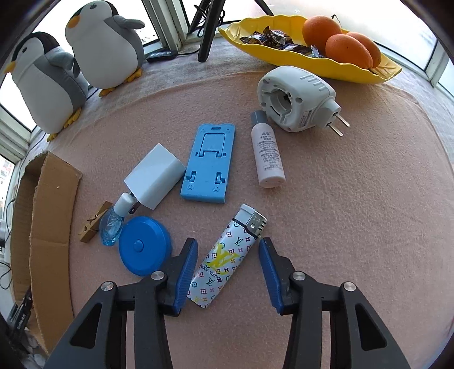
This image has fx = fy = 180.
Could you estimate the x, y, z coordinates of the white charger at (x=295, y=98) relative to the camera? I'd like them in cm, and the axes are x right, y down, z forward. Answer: 5.0, -7.3, 10.8
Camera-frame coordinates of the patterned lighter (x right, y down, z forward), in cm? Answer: 1.2, 2.2, 12.0
